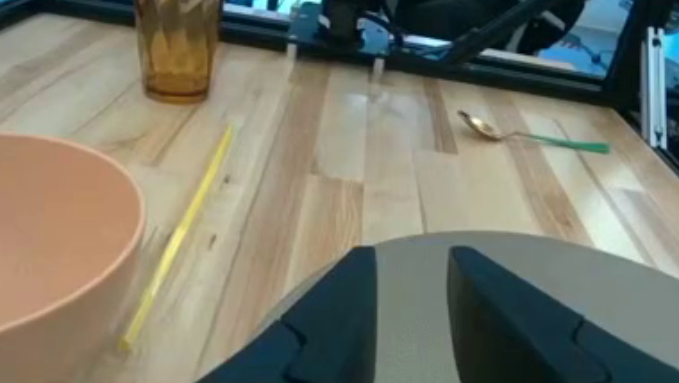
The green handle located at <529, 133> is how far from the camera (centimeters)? ~62.2cm
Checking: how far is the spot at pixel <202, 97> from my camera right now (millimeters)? ~569mm
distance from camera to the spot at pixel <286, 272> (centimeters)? ~36.1cm
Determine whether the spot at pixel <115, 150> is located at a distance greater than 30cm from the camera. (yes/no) Yes
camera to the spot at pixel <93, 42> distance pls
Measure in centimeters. ~66.0cm
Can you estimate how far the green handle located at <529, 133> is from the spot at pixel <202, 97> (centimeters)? ~34.6cm
